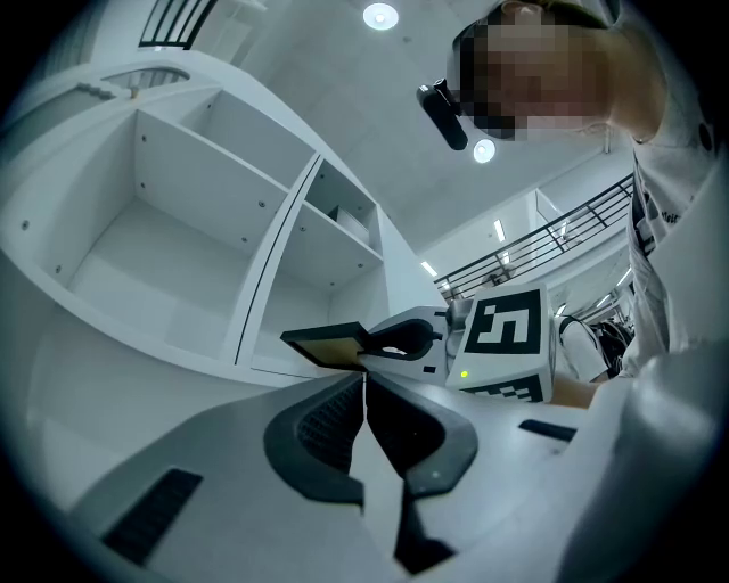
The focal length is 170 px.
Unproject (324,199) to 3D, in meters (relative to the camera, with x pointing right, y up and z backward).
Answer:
(-0.156, 0.345, -0.603)

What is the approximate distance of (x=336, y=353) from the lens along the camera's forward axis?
0.24 meters

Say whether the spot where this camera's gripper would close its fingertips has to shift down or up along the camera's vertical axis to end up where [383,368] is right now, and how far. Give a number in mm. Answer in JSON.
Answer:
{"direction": "down", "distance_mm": 32}

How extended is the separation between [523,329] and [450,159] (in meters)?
4.82

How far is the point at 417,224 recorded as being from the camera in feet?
15.87

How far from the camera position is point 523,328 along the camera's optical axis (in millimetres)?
90

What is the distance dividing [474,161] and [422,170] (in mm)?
1303

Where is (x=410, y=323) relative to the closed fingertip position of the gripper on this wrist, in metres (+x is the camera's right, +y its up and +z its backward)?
(0.048, 0.012, -0.095)

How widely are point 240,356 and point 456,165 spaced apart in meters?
5.00

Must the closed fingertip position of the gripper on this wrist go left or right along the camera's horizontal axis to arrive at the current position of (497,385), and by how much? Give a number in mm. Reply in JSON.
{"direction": "right", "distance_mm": 78}

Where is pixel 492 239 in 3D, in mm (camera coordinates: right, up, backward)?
(3500, 1391, -4001)

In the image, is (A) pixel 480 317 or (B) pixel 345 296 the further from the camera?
(B) pixel 345 296

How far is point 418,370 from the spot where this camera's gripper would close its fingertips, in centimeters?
6.7

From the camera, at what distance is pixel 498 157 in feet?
9.03

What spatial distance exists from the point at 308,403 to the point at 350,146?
4446 mm

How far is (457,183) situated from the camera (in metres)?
3.70

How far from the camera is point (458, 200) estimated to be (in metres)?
4.06

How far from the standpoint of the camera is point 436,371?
14.2 centimetres

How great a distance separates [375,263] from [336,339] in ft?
1.01

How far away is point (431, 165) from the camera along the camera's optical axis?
135.13 inches

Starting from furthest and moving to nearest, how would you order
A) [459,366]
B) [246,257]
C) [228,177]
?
[246,257] → [228,177] → [459,366]

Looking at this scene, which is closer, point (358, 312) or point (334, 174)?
point (358, 312)

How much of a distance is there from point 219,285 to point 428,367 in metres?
0.46

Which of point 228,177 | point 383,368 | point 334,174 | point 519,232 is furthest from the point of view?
point 519,232

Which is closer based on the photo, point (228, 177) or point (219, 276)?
point (228, 177)

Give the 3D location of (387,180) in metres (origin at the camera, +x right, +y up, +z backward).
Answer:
(0.559, 2.710, -3.804)

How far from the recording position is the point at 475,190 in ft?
12.12
